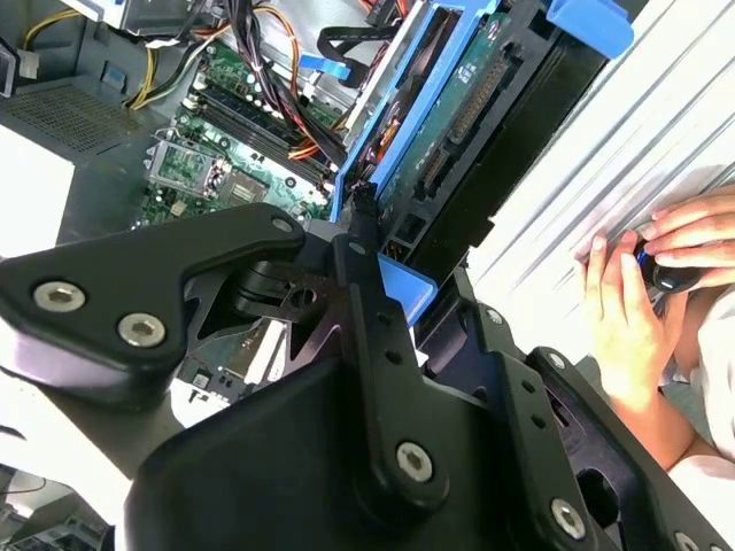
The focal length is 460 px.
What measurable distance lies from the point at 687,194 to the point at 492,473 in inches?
19.25

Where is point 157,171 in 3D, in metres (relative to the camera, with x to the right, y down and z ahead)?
(-0.207, -0.101, 0.452)

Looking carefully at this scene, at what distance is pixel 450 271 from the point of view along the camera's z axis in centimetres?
13.4

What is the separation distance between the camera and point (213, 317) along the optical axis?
10.1 centimetres

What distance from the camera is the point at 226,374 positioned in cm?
45.0

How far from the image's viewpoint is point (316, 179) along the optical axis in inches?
17.77

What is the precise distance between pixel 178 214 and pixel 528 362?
449mm

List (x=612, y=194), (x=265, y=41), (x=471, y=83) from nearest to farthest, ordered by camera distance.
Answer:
(x=471, y=83)
(x=265, y=41)
(x=612, y=194)

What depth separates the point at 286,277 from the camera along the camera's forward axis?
10.6 cm

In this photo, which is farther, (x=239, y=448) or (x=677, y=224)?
(x=677, y=224)

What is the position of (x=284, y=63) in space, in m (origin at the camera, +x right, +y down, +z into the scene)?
(-0.075, -0.194, 0.421)

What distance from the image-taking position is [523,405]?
0.283ft

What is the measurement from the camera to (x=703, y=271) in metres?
0.431

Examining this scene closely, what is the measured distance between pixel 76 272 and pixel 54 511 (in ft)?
8.565

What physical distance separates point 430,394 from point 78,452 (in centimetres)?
5.7

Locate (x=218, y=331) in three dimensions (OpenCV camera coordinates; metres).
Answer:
(-0.033, 0.013, 0.102)

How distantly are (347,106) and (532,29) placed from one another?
0.347m

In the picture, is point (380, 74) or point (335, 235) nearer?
point (335, 235)

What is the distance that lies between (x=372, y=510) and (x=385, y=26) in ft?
0.986

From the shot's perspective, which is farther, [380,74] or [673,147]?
[673,147]

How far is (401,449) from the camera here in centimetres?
6.5

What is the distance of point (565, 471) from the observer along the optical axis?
0.076 metres

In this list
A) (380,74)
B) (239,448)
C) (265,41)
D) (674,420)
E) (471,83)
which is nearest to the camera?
(239,448)
